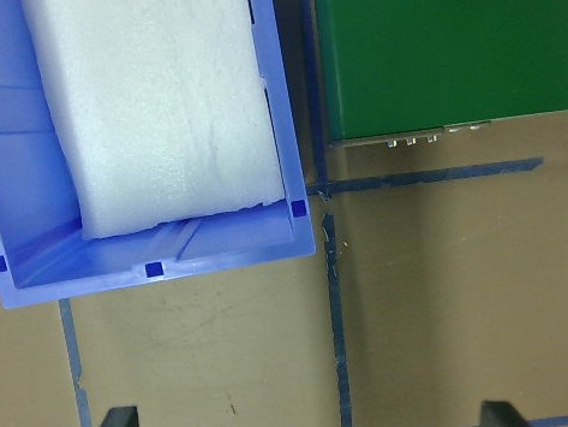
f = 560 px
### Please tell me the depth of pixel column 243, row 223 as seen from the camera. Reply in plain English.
The range from the camera to pixel column 243, row 223 is 41.4 cm.

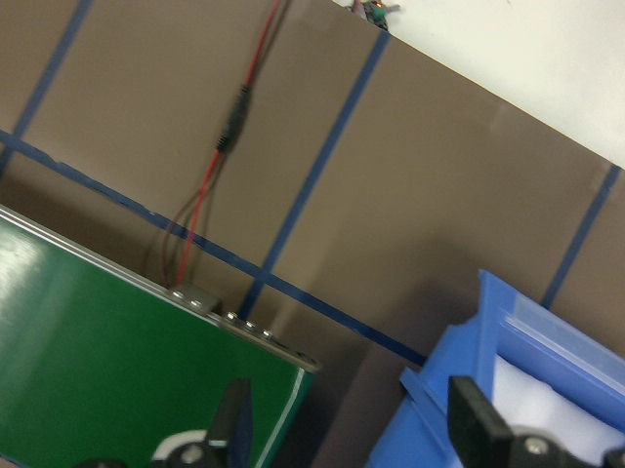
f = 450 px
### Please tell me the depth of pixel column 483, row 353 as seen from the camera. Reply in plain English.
The range from the camera to pixel column 483, row 353 is 30.2 cm.

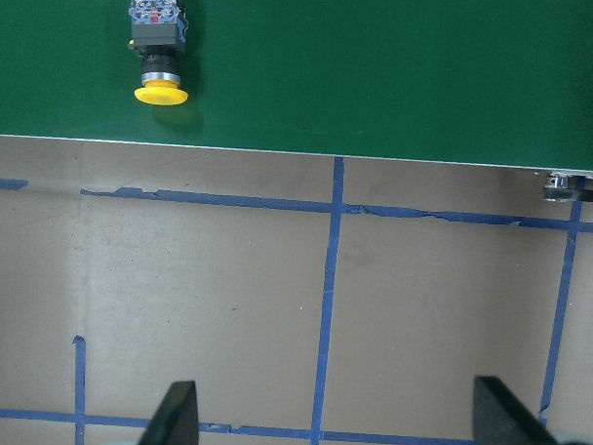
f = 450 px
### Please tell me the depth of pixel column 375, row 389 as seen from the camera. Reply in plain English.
The range from the camera to pixel column 375, row 389 is 46.8 cm.

